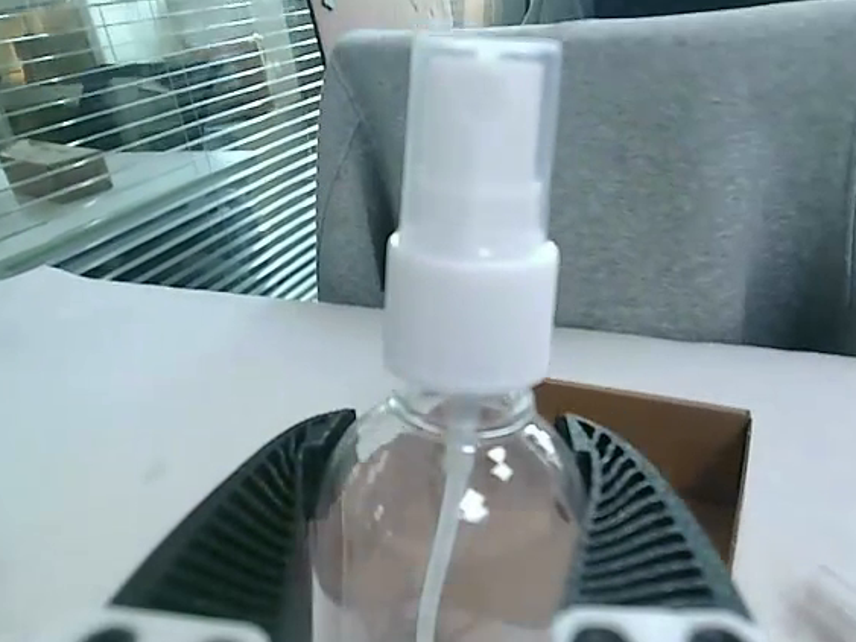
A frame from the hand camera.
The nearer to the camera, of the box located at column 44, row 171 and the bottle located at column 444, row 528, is the bottle.
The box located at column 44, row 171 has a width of 7 cm.
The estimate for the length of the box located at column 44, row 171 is 13 cm.
